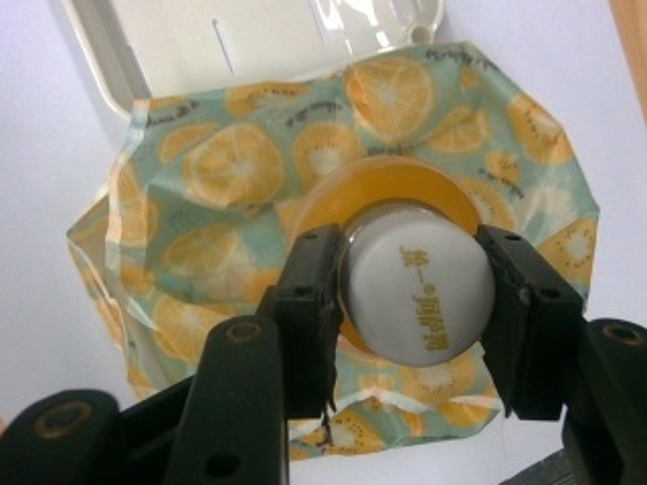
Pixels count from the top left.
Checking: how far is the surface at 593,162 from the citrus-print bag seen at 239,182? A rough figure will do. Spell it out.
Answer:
twenty-seven centimetres
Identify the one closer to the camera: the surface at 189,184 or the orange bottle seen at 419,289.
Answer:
the orange bottle seen at 419,289
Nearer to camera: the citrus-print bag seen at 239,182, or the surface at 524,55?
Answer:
the citrus-print bag seen at 239,182
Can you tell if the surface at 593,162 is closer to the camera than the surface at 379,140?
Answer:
no
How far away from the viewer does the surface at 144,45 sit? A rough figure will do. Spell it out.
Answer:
twenty-eight centimetres
